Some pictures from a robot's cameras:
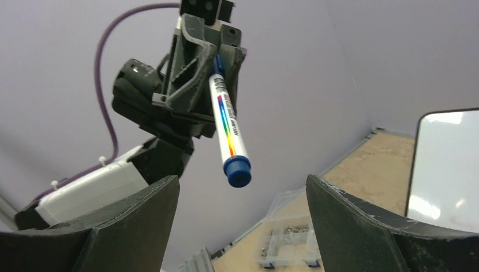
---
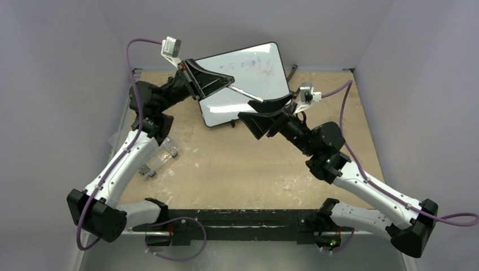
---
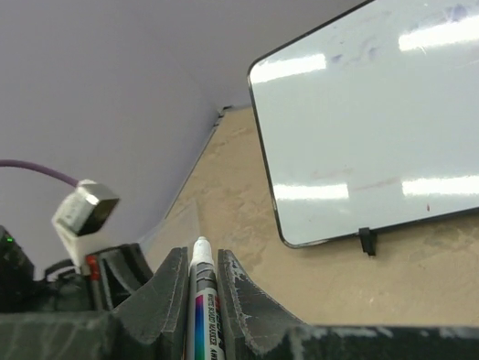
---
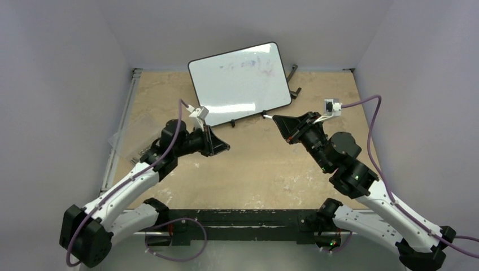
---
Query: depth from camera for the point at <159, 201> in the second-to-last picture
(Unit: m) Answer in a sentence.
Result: The depth of the point at <159, 201> in the second-to-last picture is 0.93 m.
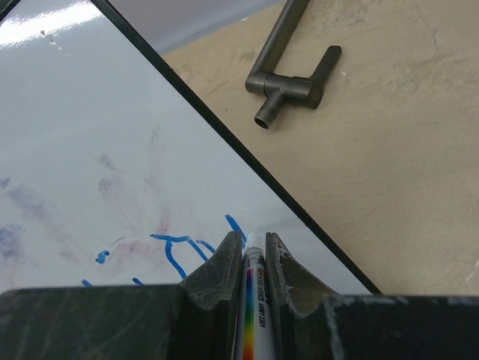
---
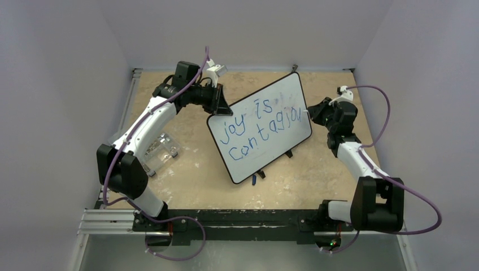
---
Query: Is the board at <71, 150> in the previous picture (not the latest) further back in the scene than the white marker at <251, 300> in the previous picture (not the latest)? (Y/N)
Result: Y.
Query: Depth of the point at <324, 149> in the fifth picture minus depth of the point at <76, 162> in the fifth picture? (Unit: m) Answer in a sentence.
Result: Relative to the point at <76, 162> in the fifth picture, the point at <324, 149> in the fifth picture is further back by 0.14 m.
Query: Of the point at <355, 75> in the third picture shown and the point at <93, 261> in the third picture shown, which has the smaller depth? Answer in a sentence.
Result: The point at <355, 75> in the third picture shown and the point at <93, 261> in the third picture shown differ in depth, and the closer of them is the point at <93, 261> in the third picture shown.
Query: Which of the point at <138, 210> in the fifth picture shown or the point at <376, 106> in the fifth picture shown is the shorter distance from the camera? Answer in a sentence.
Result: Between the point at <138, 210> in the fifth picture shown and the point at <376, 106> in the fifth picture shown, the one that comes first in depth is the point at <138, 210> in the fifth picture shown.
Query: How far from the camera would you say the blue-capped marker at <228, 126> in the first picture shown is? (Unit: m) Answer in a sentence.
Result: The camera sees the blue-capped marker at <228, 126> in the first picture shown at a depth of 0.11 m.
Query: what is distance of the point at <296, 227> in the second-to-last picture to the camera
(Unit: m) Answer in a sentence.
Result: The camera sees the point at <296, 227> in the second-to-last picture at a depth of 0.20 m.
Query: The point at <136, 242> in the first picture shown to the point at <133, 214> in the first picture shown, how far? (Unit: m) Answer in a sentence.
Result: The estimated distance from the point at <133, 214> in the first picture shown to the point at <136, 242> in the first picture shown is 0.01 m.
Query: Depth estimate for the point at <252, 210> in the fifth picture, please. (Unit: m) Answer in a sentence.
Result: The depth of the point at <252, 210> in the fifth picture is 0.19 m.
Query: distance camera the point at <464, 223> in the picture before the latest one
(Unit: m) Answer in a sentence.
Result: The point at <464, 223> in the picture before the latest one sits 0.24 m from the camera.
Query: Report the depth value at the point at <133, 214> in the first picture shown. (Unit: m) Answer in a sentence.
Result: Along the camera's viewing axis, the point at <133, 214> in the first picture shown is 0.09 m out.
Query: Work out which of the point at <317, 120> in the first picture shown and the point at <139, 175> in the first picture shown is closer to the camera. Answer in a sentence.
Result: In the depth comparison of the point at <317, 120> in the first picture shown and the point at <139, 175> in the first picture shown, the closer one is the point at <139, 175> in the first picture shown.
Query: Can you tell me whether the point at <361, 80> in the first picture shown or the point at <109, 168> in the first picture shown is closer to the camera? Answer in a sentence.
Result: Between the point at <361, 80> in the first picture shown and the point at <109, 168> in the first picture shown, the one that comes first in depth is the point at <109, 168> in the first picture shown.
